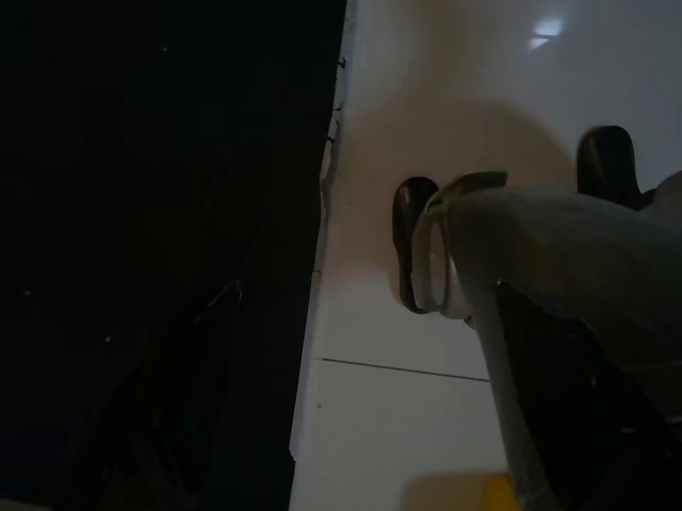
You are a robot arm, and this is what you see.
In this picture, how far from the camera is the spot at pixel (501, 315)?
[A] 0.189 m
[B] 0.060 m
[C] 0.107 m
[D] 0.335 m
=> [C] 0.107 m
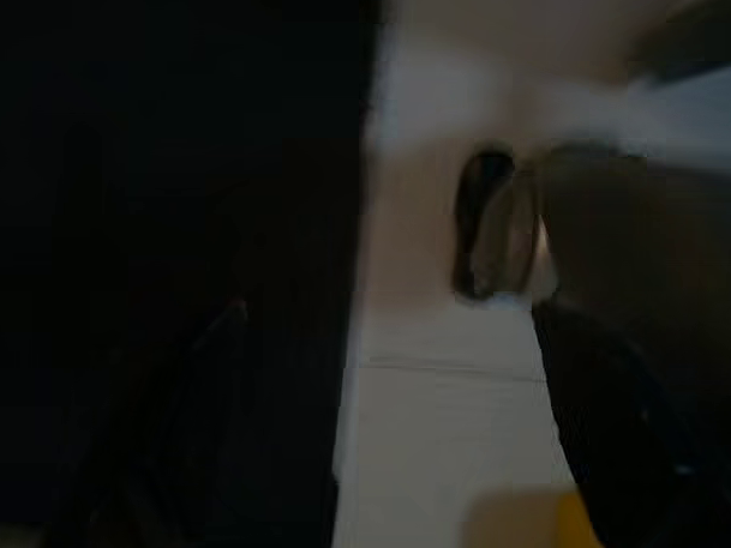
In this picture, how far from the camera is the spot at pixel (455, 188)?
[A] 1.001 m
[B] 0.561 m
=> [B] 0.561 m
